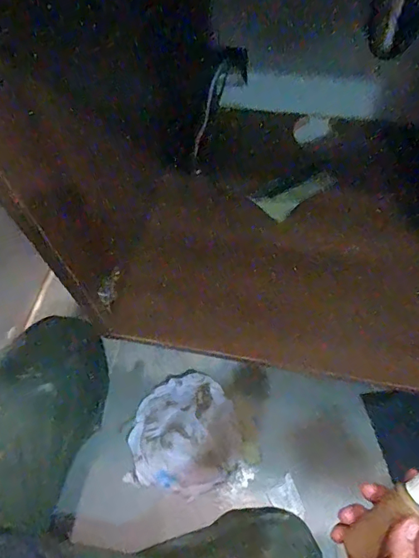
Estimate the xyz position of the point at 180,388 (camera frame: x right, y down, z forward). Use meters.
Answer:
(-0.047, 0.179, 0.724)

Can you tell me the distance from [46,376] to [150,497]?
251 mm

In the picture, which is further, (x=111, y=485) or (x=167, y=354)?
(x=167, y=354)

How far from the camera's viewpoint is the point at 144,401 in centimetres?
71.9

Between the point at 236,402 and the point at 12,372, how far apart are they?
1.109ft

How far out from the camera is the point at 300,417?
27.30 inches

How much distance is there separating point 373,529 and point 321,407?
339 mm

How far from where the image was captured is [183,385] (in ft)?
2.379

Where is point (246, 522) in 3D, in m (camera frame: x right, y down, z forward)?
(0.046, 0.303, 0.553)

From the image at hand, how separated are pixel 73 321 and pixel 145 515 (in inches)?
11.90

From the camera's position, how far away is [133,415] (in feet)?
2.338

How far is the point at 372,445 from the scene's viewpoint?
66.0cm

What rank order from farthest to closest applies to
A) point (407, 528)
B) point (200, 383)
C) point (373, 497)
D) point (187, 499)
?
point (200, 383), point (187, 499), point (373, 497), point (407, 528)

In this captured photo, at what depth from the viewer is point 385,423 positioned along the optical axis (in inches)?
26.02

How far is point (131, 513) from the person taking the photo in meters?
0.650

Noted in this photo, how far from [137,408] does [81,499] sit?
15.0 cm

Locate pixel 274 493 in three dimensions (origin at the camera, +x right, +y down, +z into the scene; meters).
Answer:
(0.097, 0.317, 0.659)

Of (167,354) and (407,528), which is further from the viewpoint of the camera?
(167,354)

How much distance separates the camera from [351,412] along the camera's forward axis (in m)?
0.681

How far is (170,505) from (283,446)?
0.189 meters

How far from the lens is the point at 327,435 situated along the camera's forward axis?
679 millimetres

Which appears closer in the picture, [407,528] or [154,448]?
[407,528]

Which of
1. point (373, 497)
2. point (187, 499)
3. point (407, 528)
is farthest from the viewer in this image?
point (187, 499)
